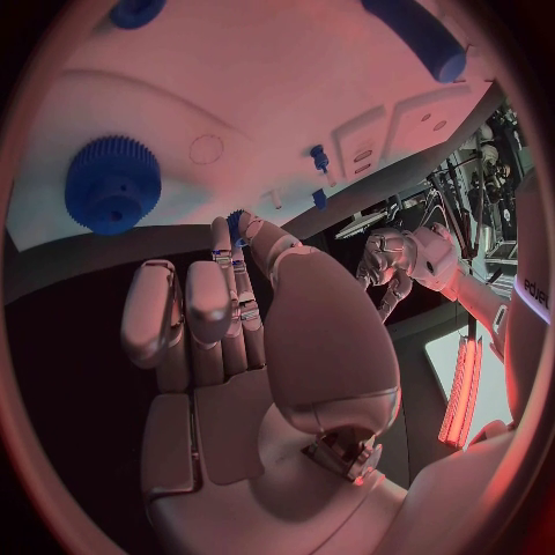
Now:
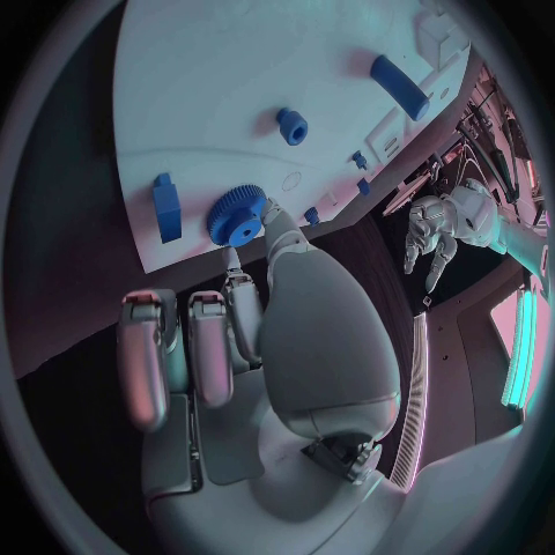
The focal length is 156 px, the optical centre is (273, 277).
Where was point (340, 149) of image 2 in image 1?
[296, 132]
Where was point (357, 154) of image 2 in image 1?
[318, 149]
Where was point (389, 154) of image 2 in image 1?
[357, 169]
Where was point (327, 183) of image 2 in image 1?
[271, 175]
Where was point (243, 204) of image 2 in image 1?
[113, 167]
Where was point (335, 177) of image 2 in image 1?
[284, 171]
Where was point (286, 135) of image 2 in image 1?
moved
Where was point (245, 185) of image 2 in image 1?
[123, 138]
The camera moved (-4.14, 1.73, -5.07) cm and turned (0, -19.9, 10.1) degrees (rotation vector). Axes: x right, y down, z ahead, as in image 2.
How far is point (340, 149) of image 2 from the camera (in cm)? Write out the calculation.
Match in image 1: (296, 132)
Lens distortion: too large to triangulate
Estimated depth ~ 14.0 cm
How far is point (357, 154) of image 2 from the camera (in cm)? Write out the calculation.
Match in image 1: (318, 149)
Lens distortion: too large to triangulate
Estimated depth ~ 15.7 cm
